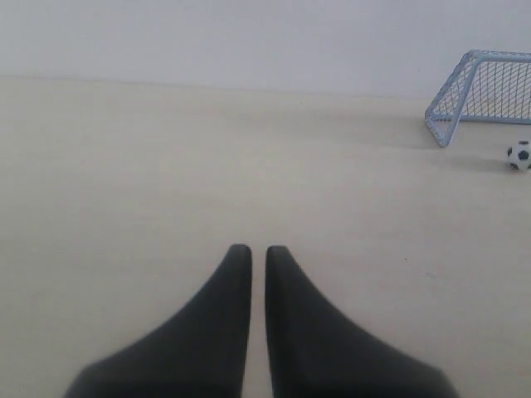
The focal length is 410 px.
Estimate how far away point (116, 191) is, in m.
0.440
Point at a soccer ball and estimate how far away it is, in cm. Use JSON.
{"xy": [518, 153], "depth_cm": 47.5}
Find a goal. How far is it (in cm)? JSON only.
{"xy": [487, 89], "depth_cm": 57.7}
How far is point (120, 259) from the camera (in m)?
0.362
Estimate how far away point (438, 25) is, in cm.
61.2
